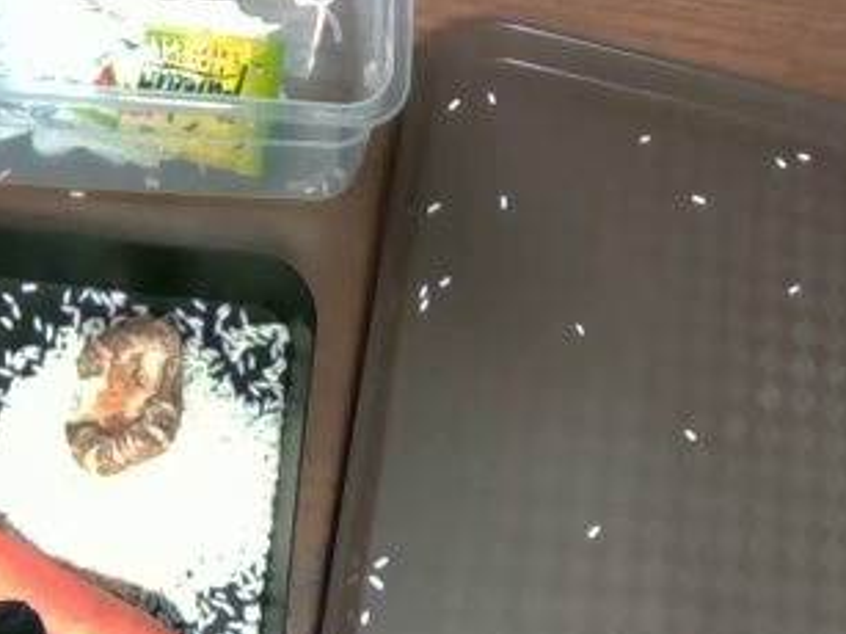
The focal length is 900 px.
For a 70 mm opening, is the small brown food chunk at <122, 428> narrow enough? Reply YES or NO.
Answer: YES
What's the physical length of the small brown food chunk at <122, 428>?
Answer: 5.8 cm
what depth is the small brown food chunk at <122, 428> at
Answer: 33.5 cm
